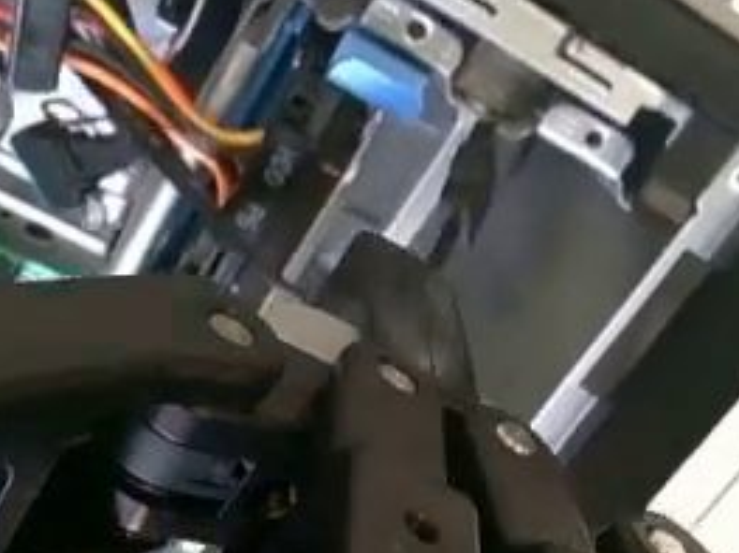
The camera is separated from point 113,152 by 26.4 centimeters.
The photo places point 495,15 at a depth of 17.2 centimeters.
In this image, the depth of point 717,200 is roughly 18.9 centimeters.
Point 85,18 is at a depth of 18.4 centimeters.
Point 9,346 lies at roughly 9.2 centimeters from the camera.
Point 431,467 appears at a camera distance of 10.5 centimeters.
